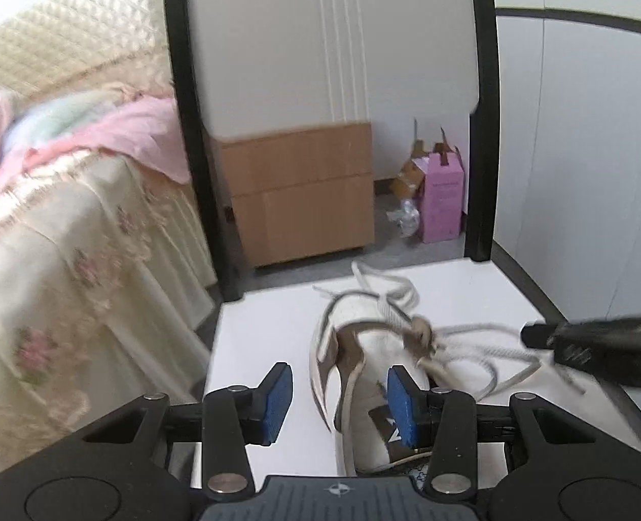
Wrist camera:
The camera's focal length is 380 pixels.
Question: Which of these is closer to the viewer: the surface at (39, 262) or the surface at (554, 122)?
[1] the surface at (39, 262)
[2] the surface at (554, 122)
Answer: [1]

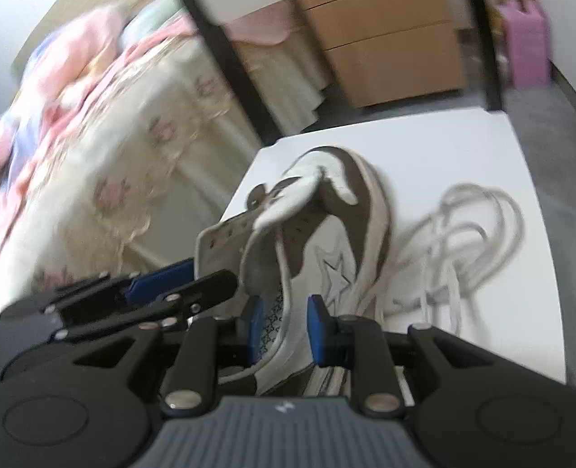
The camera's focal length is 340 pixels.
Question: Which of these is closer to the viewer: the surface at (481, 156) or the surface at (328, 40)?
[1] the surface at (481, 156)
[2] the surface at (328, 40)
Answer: [1]

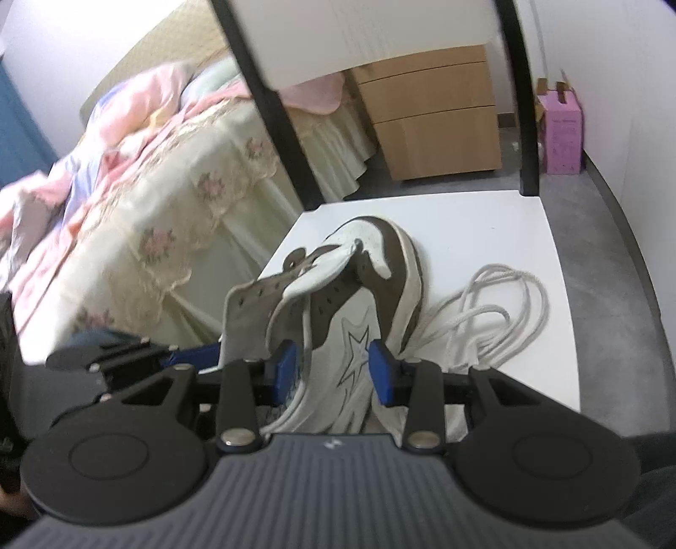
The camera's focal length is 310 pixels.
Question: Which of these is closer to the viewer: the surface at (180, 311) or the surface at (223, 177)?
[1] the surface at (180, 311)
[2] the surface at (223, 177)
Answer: [1]

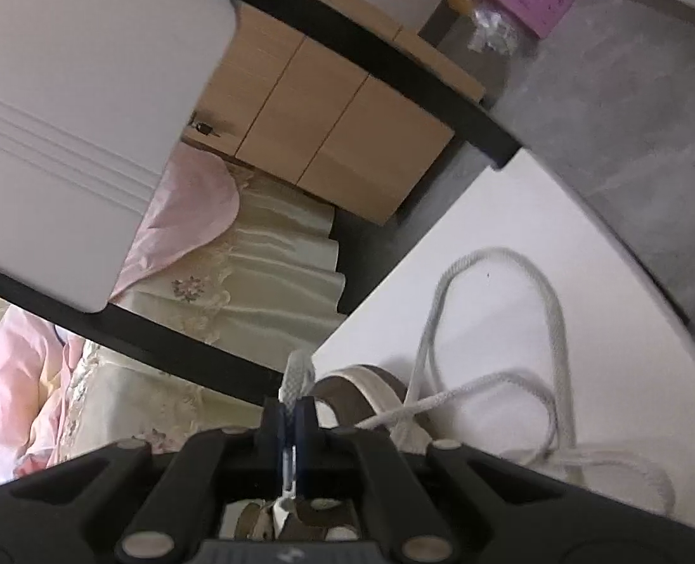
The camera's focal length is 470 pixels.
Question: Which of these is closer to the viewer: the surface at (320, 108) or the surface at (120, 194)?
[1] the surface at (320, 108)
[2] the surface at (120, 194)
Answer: [2]

